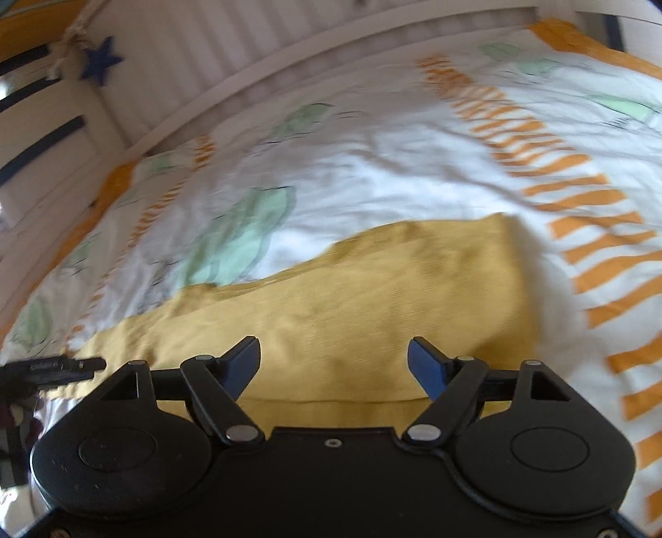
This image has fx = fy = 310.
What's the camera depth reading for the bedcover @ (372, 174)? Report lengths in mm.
About 365 millimeters

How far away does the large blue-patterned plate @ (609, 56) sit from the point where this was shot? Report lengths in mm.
Large blue-patterned plate not found

